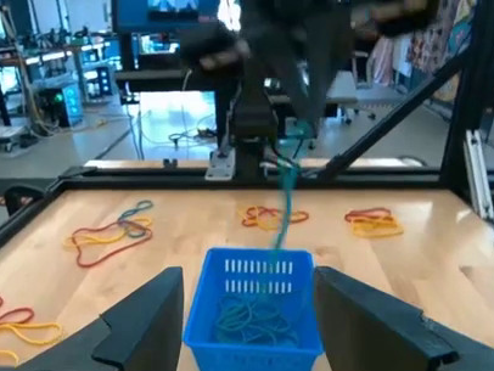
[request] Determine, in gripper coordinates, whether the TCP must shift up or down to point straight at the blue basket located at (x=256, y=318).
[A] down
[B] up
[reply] A
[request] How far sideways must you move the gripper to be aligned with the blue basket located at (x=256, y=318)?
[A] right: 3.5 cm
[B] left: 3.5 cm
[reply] A
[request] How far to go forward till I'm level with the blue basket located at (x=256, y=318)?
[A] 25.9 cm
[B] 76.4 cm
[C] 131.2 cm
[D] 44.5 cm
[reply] A
